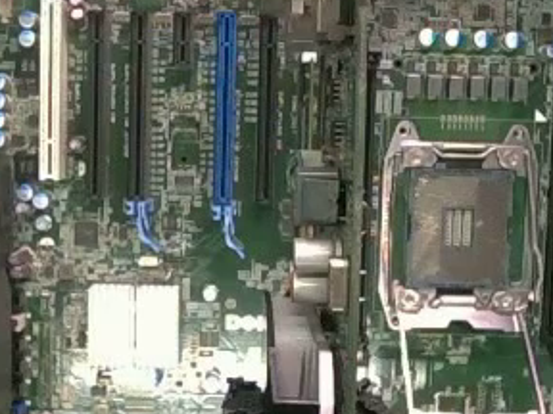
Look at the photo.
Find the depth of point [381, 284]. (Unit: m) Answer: 0.374 meters.
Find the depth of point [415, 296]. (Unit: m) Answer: 0.371 meters.
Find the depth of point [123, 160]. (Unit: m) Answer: 0.365 meters.
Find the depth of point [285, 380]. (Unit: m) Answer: 0.134 meters.
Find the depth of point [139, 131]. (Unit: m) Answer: 0.364 meters.
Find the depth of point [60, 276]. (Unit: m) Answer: 0.371 meters.
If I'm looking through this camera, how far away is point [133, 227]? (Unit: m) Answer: 0.370 meters.
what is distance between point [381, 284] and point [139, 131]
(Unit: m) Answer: 0.140 meters.
